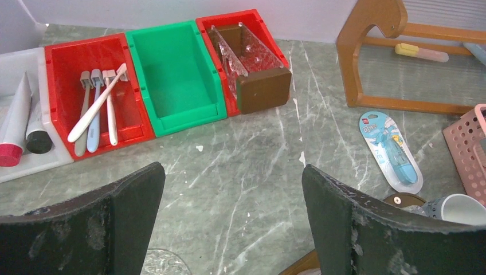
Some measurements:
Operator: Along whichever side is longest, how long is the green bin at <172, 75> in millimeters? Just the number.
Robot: 185
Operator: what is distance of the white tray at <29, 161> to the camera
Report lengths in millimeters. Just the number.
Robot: 338
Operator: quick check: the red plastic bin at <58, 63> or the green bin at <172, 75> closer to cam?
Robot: red plastic bin
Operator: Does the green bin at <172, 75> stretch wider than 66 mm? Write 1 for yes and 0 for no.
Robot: 1
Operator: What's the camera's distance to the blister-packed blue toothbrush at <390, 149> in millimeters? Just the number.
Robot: 441
